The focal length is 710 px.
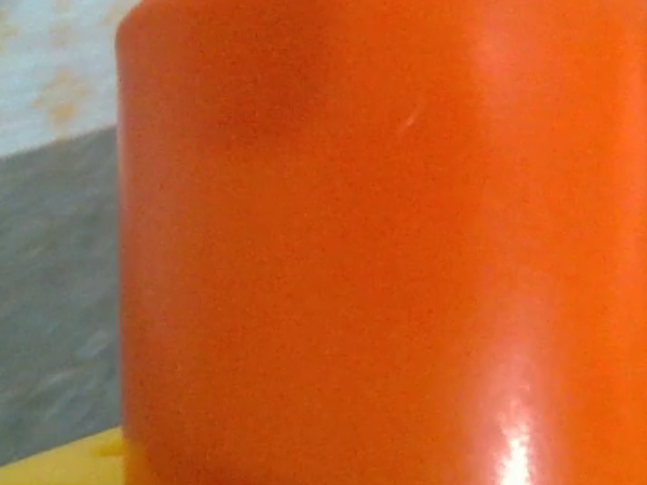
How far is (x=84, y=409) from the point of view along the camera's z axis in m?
0.374

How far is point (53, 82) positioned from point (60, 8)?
62 millimetres

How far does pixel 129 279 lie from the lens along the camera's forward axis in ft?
0.201

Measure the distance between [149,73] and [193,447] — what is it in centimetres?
2.9

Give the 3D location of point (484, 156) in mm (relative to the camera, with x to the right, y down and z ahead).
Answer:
(11, -6, 49)

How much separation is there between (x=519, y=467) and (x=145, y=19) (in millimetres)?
45

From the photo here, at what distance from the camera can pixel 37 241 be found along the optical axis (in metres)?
0.496

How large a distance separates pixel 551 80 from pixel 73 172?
0.582 m

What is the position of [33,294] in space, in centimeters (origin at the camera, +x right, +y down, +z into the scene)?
(-16.9, 2.9, 44.7)

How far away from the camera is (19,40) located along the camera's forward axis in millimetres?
567

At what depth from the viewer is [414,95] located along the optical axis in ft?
0.160

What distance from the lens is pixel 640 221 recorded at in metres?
0.055

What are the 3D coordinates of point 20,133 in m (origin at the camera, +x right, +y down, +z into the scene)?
(-0.243, -0.090, 0.603)

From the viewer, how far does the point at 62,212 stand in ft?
1.752

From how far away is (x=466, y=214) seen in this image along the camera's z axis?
50 mm

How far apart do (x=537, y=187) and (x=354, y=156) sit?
14 millimetres

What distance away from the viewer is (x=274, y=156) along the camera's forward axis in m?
0.051

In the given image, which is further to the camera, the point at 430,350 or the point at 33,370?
the point at 33,370

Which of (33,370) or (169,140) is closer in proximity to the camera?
(169,140)

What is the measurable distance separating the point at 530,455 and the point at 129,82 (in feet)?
0.141

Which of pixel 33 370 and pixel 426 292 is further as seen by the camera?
pixel 33 370
